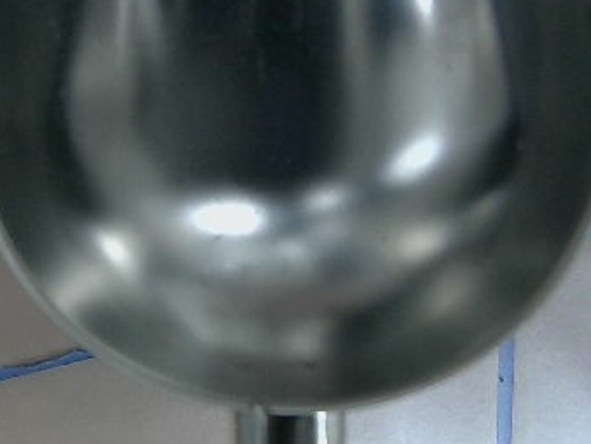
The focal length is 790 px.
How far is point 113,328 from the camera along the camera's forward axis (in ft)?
0.407

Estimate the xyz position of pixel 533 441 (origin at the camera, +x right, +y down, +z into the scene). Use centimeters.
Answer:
(16.8, 15.6, 58.8)

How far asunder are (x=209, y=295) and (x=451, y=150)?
0.169 ft

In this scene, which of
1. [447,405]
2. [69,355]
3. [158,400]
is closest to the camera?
[69,355]

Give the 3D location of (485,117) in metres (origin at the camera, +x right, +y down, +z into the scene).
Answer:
(0.033, -0.019, 0.144)

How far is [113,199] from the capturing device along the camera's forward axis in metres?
0.131

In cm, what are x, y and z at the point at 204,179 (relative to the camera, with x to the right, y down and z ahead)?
(-1.6, -0.7, 13.5)

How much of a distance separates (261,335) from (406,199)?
0.123ft

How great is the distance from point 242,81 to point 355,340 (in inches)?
1.90

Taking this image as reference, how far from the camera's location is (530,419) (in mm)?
572

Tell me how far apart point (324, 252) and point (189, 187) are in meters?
0.025

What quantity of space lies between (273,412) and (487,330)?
50 mm

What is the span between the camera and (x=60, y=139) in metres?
0.133

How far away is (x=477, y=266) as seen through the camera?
14.0 cm

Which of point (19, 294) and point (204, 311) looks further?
point (19, 294)

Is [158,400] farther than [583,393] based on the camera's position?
No

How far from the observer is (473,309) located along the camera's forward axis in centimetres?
13.8

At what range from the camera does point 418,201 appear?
0.462 ft

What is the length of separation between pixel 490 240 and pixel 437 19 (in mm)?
40

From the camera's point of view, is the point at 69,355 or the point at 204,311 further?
the point at 69,355

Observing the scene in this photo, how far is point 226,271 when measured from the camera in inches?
5.02

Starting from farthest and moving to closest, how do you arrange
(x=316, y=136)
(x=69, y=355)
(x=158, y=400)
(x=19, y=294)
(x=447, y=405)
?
(x=447, y=405) > (x=158, y=400) > (x=69, y=355) > (x=19, y=294) > (x=316, y=136)

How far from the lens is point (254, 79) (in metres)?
0.138
